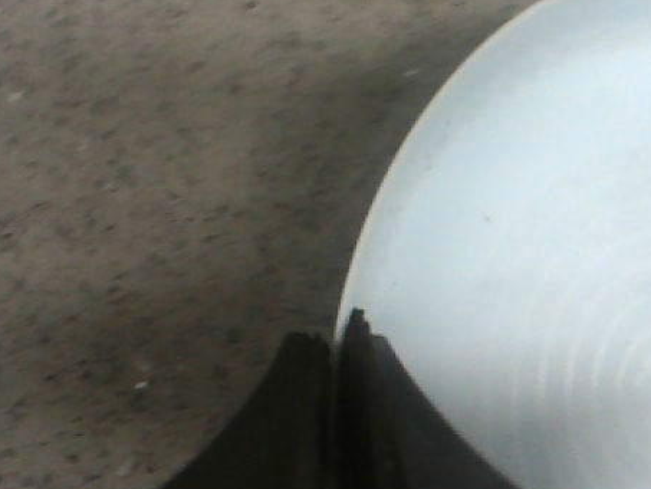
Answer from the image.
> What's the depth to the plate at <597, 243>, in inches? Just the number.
6.4
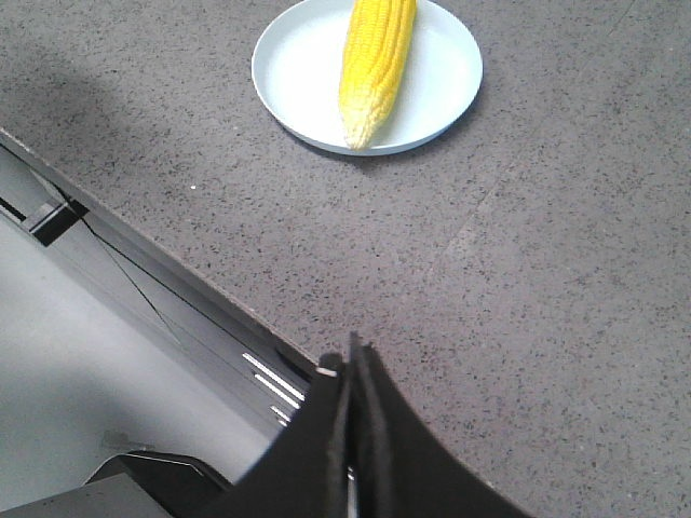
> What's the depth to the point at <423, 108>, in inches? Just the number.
16.7
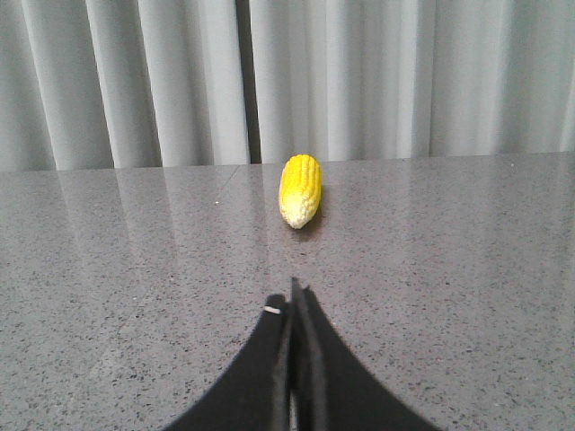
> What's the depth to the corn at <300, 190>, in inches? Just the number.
18.1
